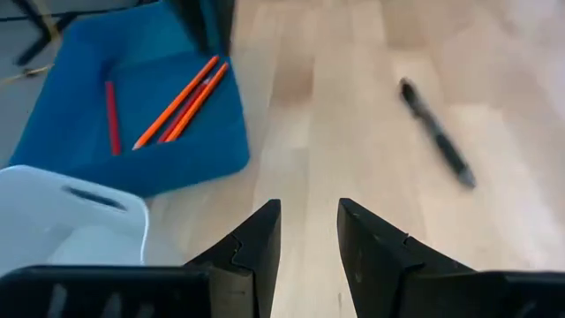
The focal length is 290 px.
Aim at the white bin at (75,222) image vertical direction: down
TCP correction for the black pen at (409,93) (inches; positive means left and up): (-4.7, 0.8)
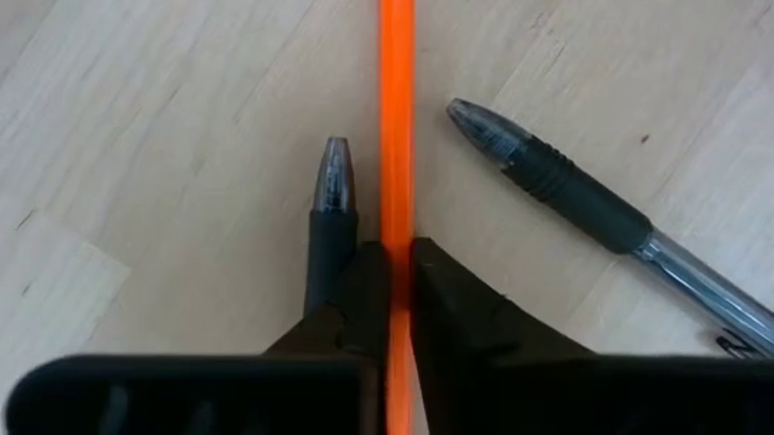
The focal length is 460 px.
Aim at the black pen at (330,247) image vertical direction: up
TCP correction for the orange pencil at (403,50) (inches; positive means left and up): (-0.1, 1.9)
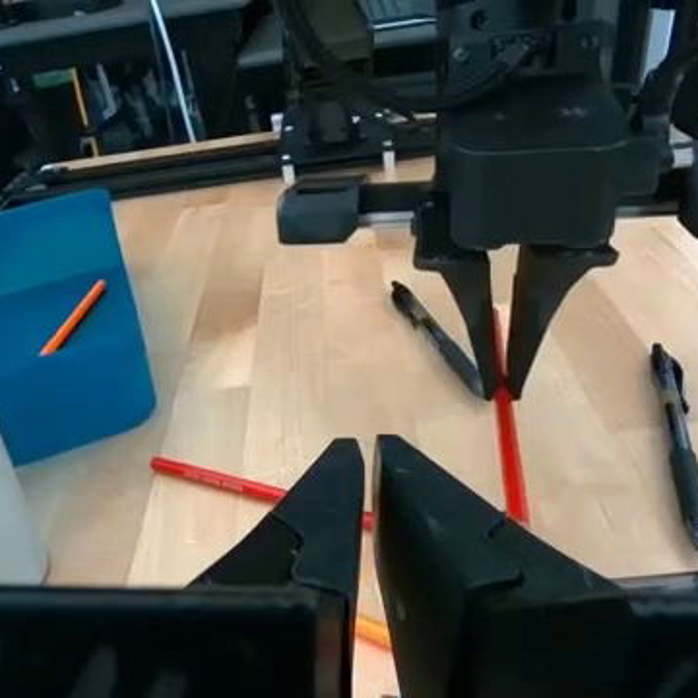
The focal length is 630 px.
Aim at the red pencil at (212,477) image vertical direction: down
